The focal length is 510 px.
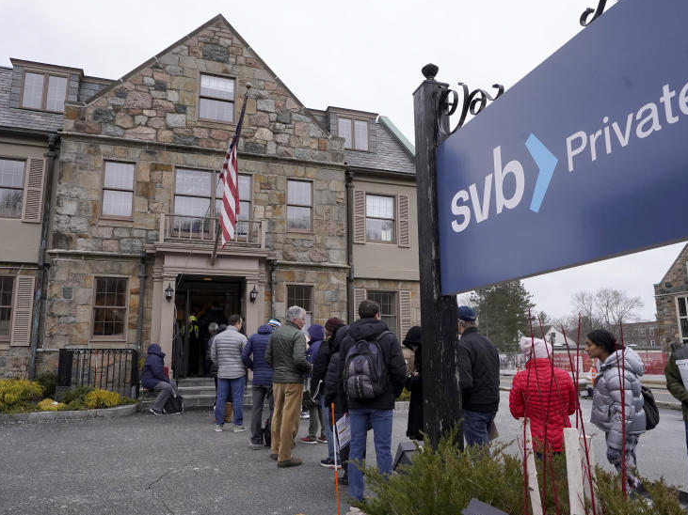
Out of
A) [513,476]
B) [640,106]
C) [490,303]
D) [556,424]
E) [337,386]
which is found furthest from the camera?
[490,303]

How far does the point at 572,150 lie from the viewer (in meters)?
1.81

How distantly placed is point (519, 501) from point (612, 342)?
2.87m

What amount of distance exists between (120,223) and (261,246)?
3.52 meters

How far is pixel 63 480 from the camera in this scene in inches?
211

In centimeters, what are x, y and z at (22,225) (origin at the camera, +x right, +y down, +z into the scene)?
(-814, -83, 1288)

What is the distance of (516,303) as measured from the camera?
5079 cm

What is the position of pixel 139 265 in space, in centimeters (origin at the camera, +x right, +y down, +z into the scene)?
(-511, 20, 1273)

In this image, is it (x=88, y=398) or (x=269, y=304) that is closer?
(x=88, y=398)

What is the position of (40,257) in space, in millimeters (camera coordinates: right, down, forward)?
(-7633, 8, 12783)

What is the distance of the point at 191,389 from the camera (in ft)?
37.8

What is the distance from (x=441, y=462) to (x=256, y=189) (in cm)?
1223

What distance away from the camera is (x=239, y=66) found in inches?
576

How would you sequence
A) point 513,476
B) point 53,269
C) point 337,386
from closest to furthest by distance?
1. point 513,476
2. point 337,386
3. point 53,269

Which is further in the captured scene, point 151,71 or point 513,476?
point 151,71

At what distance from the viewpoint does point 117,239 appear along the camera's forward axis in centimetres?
1269

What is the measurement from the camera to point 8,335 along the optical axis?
1249cm

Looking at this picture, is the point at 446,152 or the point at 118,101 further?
the point at 118,101

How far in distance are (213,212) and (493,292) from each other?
43515 millimetres

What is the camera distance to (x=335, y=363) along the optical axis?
506cm

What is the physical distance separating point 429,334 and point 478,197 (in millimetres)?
779

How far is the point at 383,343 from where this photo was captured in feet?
15.1

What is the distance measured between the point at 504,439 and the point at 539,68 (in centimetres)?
702
